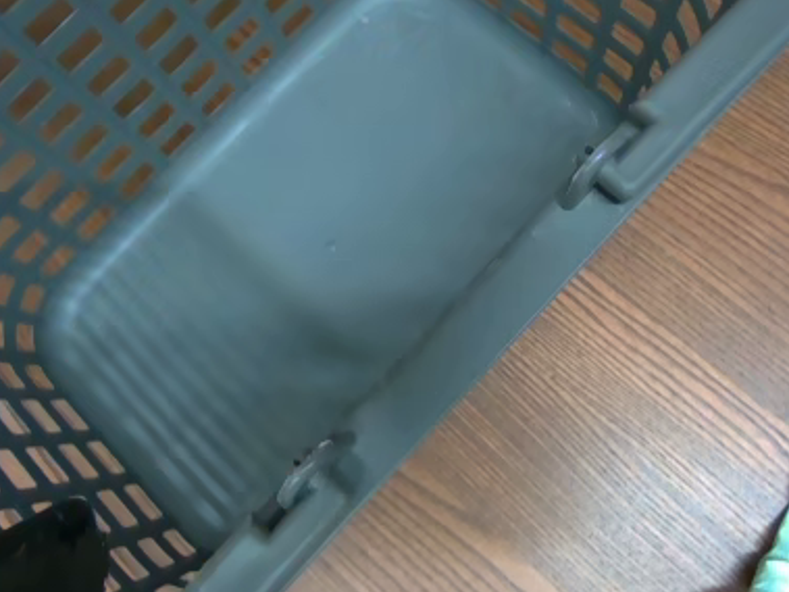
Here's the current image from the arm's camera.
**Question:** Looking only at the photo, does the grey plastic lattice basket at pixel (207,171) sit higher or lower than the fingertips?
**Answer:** higher

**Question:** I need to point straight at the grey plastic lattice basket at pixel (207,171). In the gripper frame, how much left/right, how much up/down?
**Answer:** left: 15.4 centimeters, down: 4.8 centimeters

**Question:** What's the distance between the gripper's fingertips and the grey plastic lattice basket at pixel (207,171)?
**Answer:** roughly 40.4 centimeters

